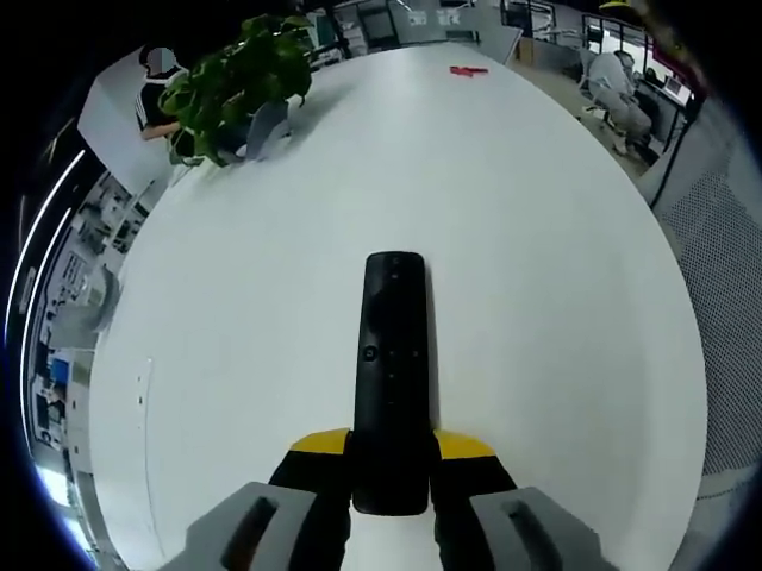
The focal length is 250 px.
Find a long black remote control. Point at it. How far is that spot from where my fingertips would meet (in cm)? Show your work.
Where the fingertips would meet: at (389, 402), depth ~ 12.4 cm
Long black remote control: at (389, 440), depth ~ 10.4 cm
Forward = object depth - fingertip depth = 10.4 - 12.4 = -2.0 cm
Right of the fingertips ~ 0.1 cm
Down from the fingertips ~ 1.2 cm
Straight-line distance = sqrt(forward**2 + right**2 + down**2) = sqrt((-2.0)**2 + 0.1**2 + 1.2**2) = 2.3 cm
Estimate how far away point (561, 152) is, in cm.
19.5
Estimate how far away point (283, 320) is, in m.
0.174
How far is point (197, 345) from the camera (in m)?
0.187
